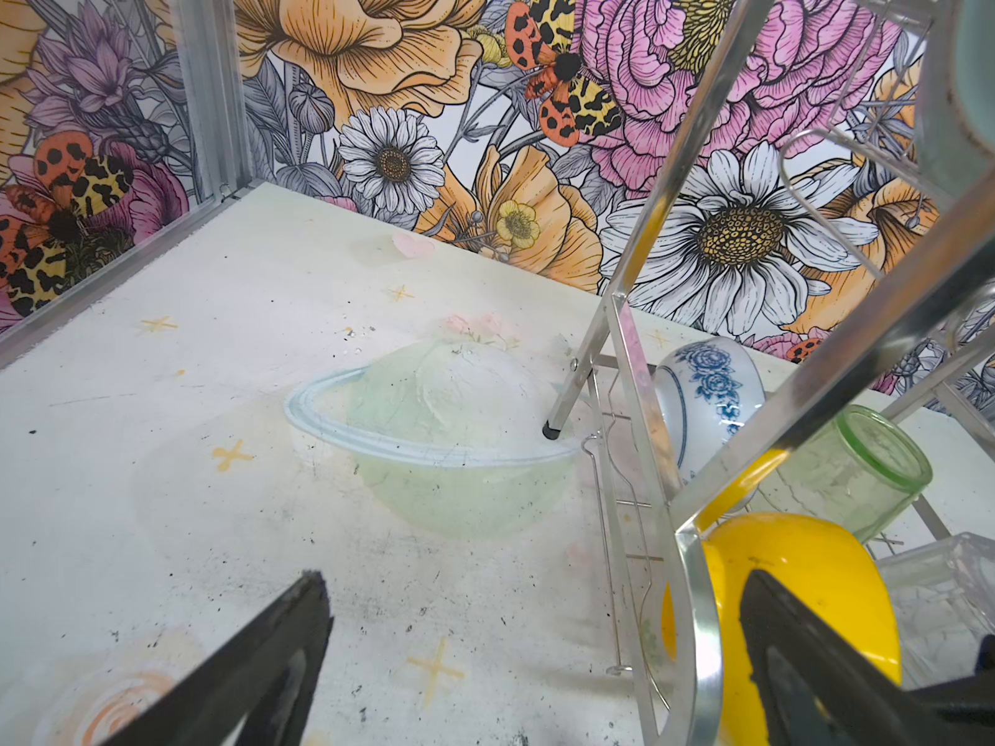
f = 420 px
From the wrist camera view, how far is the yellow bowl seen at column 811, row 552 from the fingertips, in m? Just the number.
0.151
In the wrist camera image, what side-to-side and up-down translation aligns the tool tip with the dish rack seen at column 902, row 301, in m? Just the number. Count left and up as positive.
[-0.089, 0.054]
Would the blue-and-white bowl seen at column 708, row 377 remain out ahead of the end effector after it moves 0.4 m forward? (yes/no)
No.
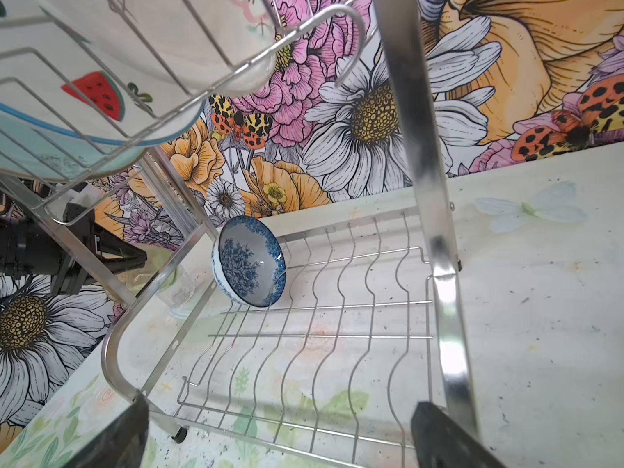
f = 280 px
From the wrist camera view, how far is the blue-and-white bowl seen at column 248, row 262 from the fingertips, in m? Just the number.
0.325
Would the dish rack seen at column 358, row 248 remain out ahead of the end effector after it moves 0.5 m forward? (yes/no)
No.
